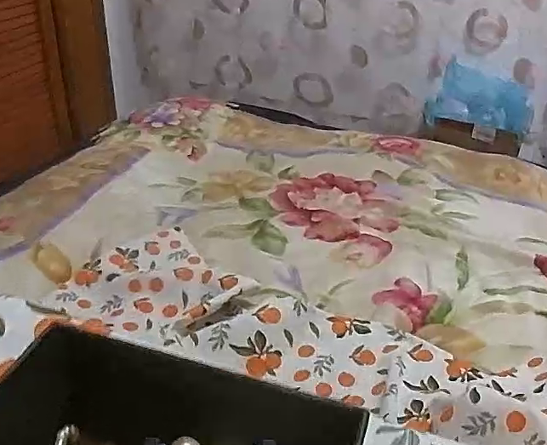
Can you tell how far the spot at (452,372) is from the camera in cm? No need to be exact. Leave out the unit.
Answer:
60
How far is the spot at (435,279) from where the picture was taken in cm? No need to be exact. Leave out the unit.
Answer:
80
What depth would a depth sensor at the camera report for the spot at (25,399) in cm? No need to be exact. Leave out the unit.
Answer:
18
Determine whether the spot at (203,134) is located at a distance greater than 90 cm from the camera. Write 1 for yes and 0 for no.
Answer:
1
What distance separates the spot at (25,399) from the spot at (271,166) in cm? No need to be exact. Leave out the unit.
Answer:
103
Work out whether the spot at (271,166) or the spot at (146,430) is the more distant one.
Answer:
spot at (271,166)
